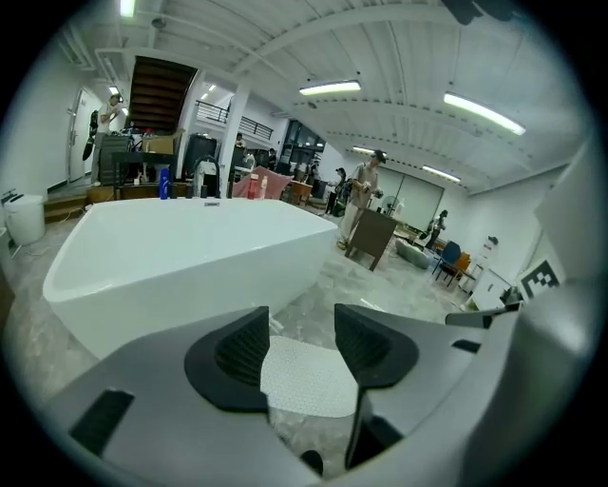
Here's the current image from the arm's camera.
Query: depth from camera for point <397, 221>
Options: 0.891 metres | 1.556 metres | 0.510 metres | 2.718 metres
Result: 1.556 metres
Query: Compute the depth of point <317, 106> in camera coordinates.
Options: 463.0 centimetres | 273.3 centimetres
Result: 273.3 centimetres
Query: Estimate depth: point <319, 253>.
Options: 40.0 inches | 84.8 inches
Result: 40.0 inches
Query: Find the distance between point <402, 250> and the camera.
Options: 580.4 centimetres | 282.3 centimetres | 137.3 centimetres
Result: 282.3 centimetres
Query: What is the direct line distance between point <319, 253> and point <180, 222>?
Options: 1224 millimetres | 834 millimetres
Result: 834 millimetres
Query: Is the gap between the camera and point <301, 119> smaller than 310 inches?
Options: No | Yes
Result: Yes
